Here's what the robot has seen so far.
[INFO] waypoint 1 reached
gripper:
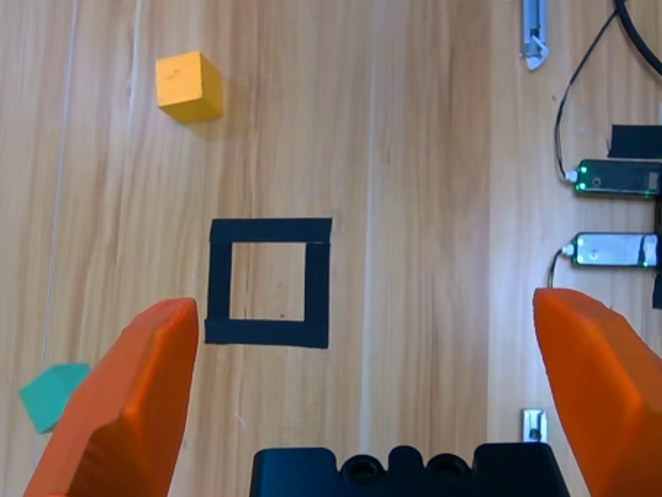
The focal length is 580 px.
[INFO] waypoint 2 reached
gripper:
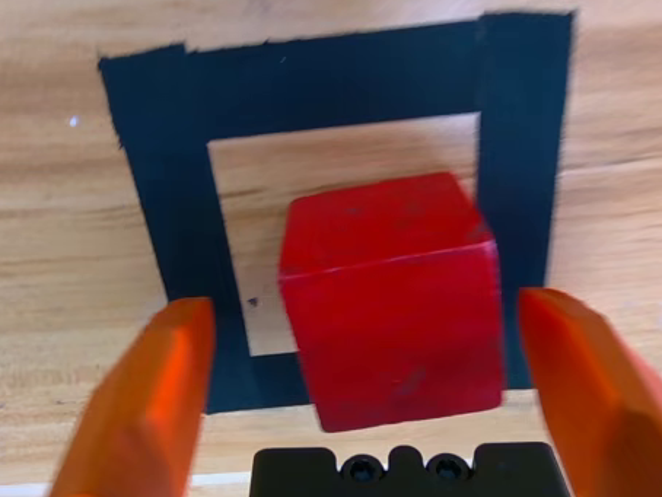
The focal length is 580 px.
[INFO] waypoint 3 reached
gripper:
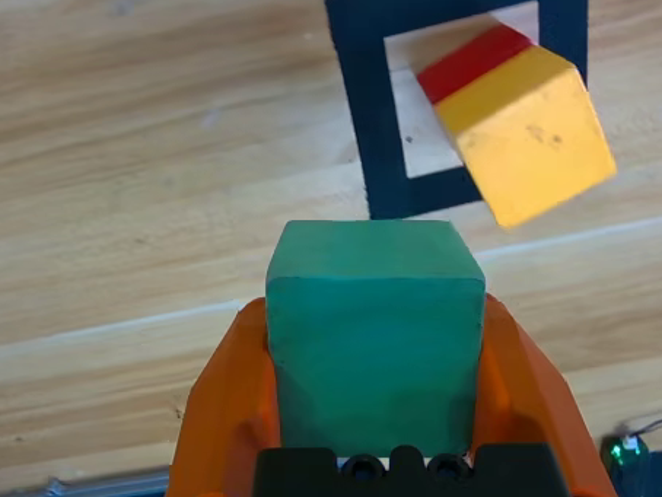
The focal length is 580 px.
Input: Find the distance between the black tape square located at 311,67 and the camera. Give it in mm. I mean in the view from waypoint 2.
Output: 128 mm or so.
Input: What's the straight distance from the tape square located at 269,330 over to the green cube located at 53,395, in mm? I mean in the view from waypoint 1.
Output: My estimate is 177 mm.
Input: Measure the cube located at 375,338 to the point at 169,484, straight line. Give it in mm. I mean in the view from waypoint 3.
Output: Approximately 44 mm.
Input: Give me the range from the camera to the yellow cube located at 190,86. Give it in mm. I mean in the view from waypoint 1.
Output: Approximately 458 mm.
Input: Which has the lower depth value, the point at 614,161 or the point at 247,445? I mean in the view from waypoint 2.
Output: The point at 614,161, I think.
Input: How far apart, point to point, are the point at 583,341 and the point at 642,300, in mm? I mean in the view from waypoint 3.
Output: About 37 mm.
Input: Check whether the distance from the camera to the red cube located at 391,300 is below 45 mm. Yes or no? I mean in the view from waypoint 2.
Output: no
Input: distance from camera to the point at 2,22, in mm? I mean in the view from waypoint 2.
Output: Its depth is about 124 mm.
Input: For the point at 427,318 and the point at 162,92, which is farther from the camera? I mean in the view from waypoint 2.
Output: It's the point at 162,92.
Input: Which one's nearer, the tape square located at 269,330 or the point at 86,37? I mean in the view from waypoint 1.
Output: The tape square located at 269,330 sits closer.
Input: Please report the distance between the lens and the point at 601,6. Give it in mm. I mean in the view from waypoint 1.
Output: 430 mm or so.
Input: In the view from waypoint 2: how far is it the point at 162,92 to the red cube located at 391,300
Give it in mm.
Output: It's about 71 mm.
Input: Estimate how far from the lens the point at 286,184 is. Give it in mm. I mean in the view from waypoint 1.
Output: Approximately 467 mm.
